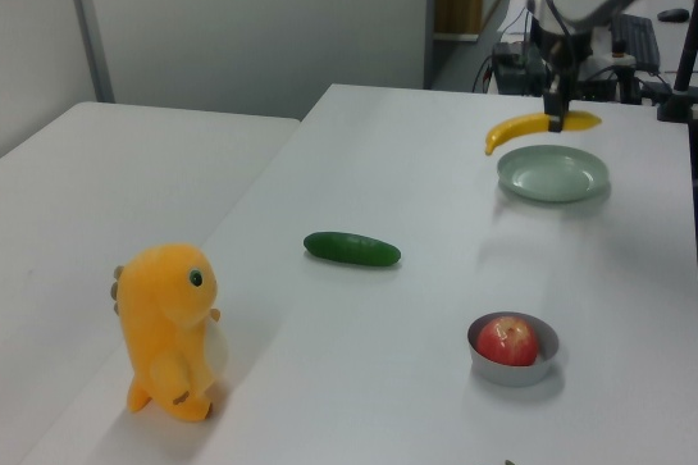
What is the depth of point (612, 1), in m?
1.027
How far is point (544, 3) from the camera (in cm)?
119.8
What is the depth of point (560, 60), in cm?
123.7
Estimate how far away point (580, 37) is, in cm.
121.3
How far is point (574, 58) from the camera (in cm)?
123.0
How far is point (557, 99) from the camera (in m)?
1.253
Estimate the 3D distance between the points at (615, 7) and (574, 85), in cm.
27.4
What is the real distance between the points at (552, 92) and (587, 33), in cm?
10.0
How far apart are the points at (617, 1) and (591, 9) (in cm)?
3.5
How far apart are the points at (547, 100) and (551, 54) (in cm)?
7.2
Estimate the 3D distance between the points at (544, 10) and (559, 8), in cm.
13.5
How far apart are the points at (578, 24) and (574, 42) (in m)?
0.142
